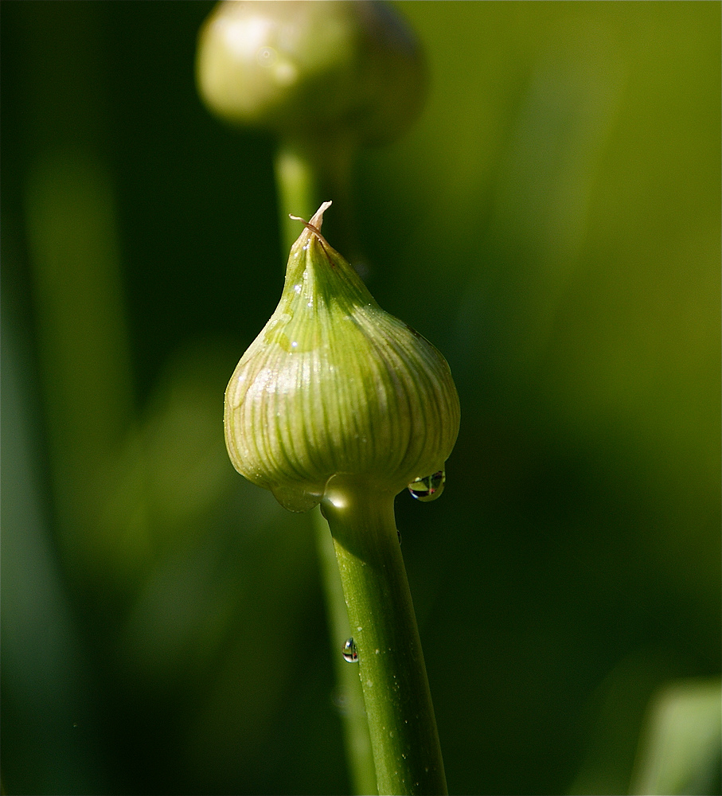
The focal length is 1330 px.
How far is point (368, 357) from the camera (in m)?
0.135
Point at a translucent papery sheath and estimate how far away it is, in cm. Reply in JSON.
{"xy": [337, 388], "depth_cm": 13.4}
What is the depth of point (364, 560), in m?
0.137
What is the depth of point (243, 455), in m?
0.139
